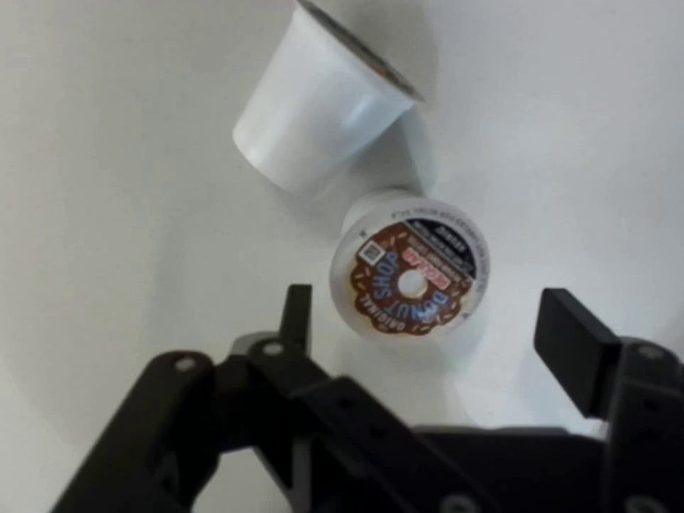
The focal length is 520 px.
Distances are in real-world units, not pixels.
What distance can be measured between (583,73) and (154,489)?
188mm

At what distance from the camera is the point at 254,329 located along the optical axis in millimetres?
217

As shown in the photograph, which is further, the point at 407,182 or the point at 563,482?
the point at 407,182

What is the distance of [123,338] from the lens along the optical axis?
8.45 inches

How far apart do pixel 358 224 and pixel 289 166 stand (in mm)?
27

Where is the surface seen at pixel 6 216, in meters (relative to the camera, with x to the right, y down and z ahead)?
(-0.126, -0.015, 0.193)

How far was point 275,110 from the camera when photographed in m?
0.155

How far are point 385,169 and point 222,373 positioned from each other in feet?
0.353

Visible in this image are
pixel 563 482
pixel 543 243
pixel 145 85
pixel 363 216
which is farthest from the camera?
pixel 543 243

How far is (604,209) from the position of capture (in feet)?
0.684

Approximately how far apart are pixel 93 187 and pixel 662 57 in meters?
0.211

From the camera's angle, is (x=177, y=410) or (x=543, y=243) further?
(x=543, y=243)

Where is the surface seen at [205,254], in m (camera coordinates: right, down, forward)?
(-0.054, -0.001, 0.204)

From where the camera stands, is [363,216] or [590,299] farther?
[590,299]

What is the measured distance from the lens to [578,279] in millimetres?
219

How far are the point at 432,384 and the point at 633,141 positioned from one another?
12.6 centimetres

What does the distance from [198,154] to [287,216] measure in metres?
0.040

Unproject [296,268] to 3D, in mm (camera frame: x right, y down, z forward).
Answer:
(-18, 5, 209)

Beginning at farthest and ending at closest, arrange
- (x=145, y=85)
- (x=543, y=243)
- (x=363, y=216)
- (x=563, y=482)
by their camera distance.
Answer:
(x=543, y=243), (x=145, y=85), (x=363, y=216), (x=563, y=482)

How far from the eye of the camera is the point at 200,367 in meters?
0.110

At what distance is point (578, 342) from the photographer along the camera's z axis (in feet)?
0.454

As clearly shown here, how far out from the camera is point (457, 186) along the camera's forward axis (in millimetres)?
201

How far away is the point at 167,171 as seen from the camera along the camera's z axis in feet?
0.628
